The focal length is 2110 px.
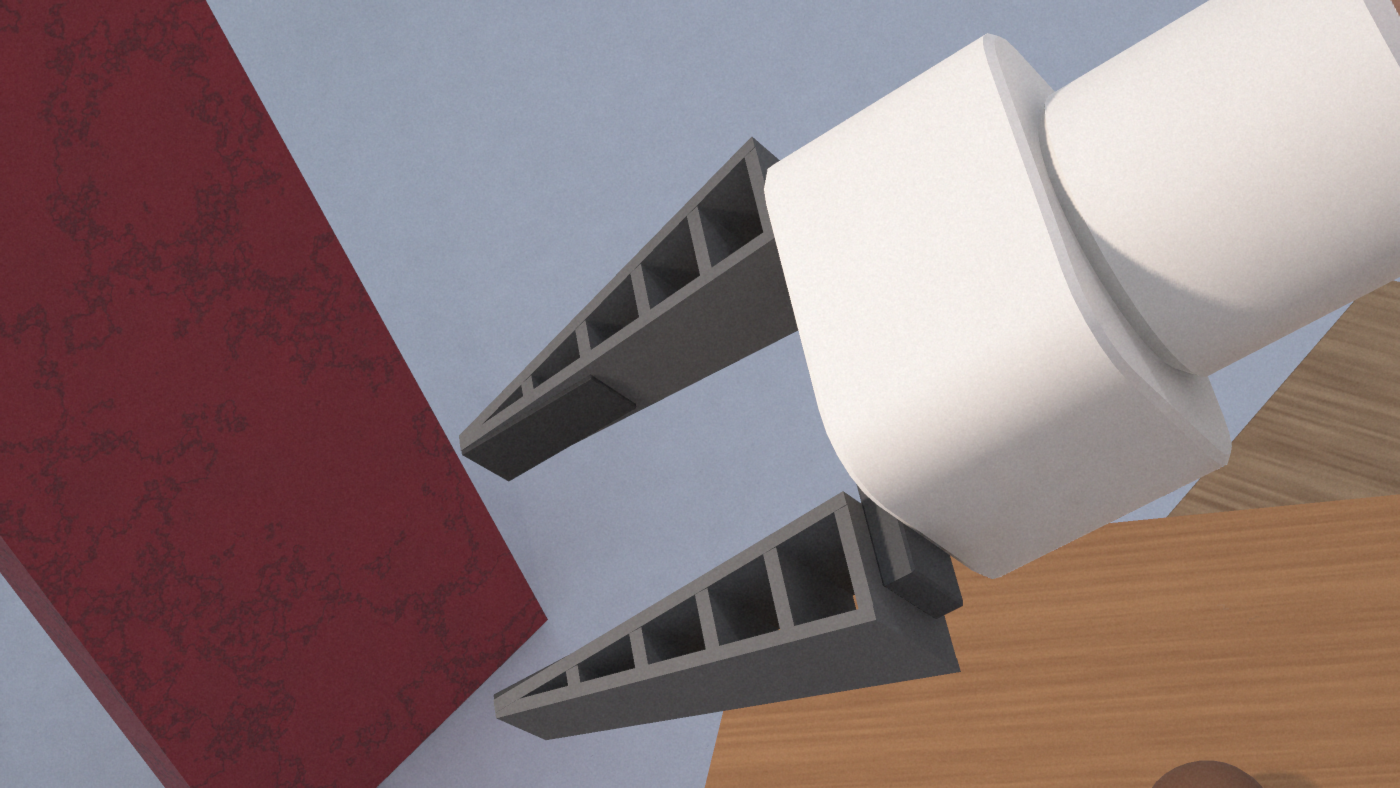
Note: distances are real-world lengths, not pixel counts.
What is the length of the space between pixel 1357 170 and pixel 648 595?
6.257 ft

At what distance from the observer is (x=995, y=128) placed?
1.066ft

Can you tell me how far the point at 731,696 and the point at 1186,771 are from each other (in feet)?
0.99

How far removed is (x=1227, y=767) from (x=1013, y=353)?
344mm

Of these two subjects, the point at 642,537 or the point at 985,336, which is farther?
the point at 642,537

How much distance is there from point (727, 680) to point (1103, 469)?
7.1cm

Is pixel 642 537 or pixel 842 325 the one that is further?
pixel 642 537

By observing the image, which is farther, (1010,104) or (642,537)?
(642,537)

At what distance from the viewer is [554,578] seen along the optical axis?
225.8 cm

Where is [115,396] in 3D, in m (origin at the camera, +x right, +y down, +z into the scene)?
(-0.495, 0.002, 1.790)

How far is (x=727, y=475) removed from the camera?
2.29 meters

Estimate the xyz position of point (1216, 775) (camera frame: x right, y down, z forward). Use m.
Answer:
(0.149, 0.110, 0.610)

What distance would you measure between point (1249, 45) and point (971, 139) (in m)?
0.04

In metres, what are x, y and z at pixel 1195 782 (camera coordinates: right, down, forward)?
(0.143, 0.112, 0.609)

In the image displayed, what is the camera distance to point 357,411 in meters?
1.97

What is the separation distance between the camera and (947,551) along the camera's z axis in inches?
13.37

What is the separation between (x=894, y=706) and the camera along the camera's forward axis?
28.51 inches

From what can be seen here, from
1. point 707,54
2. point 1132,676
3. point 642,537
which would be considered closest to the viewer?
point 1132,676

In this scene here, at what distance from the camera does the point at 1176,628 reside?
0.71 metres

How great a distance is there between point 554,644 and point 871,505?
1.87 metres

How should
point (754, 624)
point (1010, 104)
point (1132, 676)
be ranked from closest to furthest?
point (1010, 104) → point (754, 624) → point (1132, 676)

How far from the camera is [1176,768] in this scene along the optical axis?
62.0cm

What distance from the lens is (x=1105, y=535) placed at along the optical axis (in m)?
0.75
